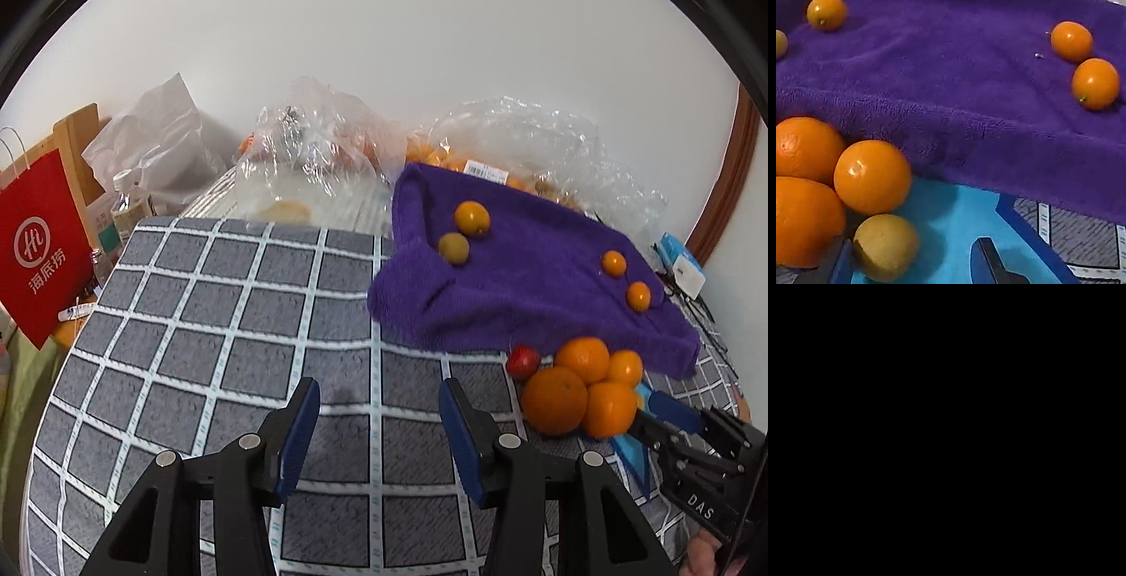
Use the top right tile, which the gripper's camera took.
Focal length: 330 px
<question>Work out whether the purple towel seen at (958,98) or the yellow-green fruit seen at (884,247) is the more distant one. Answer in a sentence.</question>
<answer>Between the purple towel seen at (958,98) and the yellow-green fruit seen at (884,247), the greater distance from the camera belongs to the purple towel.</answer>
<question>Does the camera see the surface at (943,36) from a shorter distance than the surface at (973,84)?</question>
<answer>No.</answer>
<question>Estimate how far from the lens the surface at (1083,109) is. Answer in a sentence.</question>
<answer>From the lens, the surface at (1083,109) is about 19.7 cm away.</answer>
<question>is the camera less than 10 cm away from the surface at (940,207)</question>
<answer>No.</answer>
<question>how far between the yellow-green fruit seen at (884,247) and the purple towel seen at (958,98)
Answer in a sentence.</question>
<answer>In the real scene, the yellow-green fruit seen at (884,247) and the purple towel seen at (958,98) are separated by 11.0 cm, point to point.</answer>
